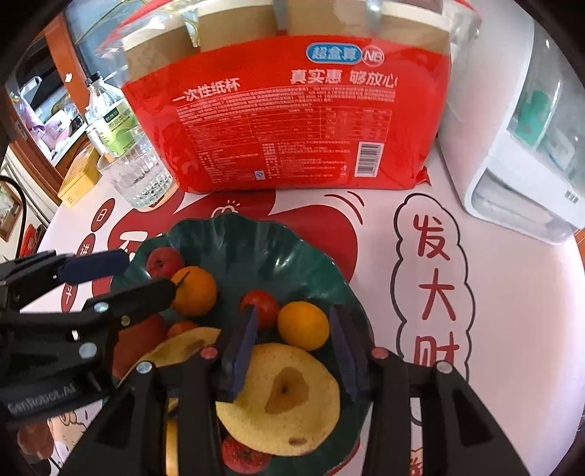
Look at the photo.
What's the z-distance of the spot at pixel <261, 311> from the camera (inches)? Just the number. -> 5.6
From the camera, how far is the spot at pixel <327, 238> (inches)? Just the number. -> 7.7
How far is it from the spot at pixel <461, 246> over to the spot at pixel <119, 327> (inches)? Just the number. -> 10.4
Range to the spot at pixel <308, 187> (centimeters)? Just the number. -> 22.4
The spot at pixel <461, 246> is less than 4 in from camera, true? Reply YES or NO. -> NO.
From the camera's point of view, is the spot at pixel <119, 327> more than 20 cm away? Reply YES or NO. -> NO.
